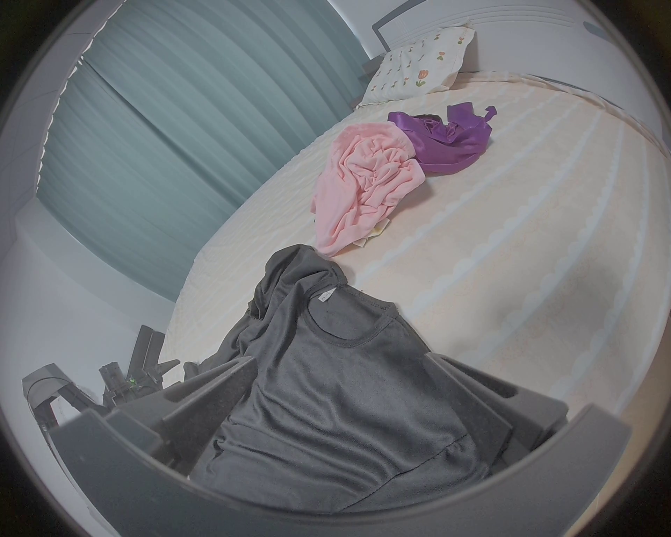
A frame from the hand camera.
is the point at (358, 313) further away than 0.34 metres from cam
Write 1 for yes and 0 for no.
0
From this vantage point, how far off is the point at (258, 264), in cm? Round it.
Roughly 45 centimetres
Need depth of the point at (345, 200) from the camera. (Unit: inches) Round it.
Roughly 10 inches
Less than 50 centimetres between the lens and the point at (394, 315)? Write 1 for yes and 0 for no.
1
